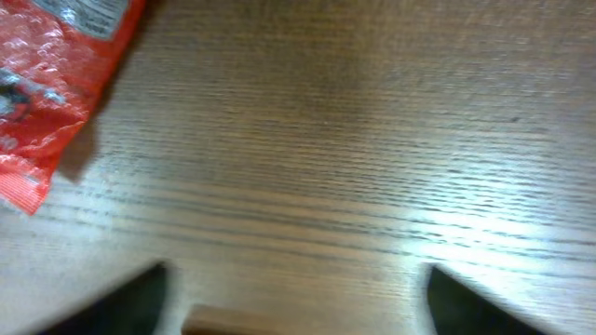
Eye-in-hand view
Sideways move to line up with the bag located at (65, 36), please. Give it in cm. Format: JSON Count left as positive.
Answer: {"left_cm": 8.5}
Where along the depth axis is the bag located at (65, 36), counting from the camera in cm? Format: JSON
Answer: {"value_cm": 11.1}
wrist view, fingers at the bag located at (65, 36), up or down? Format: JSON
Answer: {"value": "up"}
